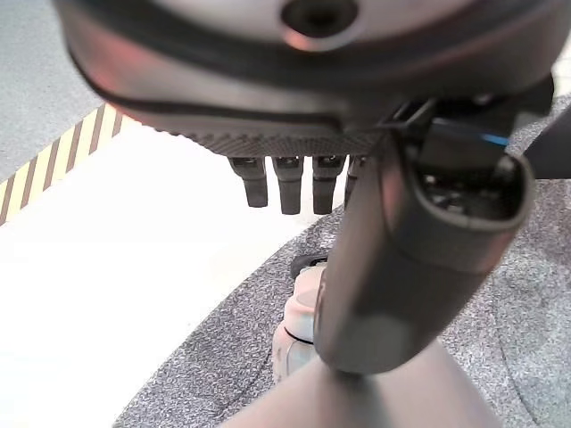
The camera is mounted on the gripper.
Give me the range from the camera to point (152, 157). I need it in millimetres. Its depth is about 542 millimetres.
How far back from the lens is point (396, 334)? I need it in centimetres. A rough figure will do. 8 centimetres or so.
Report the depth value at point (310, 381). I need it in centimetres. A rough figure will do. It's 10 centimetres away.
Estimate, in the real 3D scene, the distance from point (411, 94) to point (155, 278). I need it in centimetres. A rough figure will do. Around 56 centimetres.
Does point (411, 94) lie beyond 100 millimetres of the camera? No
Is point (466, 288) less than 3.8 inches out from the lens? Yes
